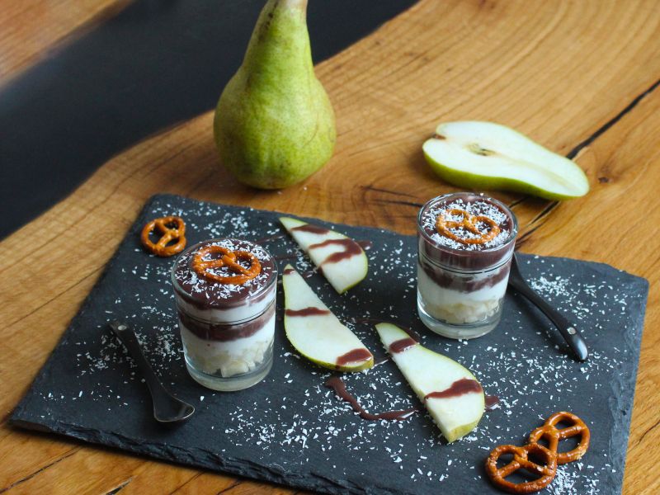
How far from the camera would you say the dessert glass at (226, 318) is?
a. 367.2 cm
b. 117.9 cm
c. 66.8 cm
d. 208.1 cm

c

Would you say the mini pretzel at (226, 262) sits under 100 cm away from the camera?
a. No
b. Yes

b

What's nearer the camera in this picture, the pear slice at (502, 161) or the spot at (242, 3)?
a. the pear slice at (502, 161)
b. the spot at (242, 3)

a

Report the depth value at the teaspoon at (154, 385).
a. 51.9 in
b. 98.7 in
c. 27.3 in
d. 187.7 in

c

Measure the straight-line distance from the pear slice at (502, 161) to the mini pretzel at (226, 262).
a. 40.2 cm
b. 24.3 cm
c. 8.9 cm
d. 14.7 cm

b

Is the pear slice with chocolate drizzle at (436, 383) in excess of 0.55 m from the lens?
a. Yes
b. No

a

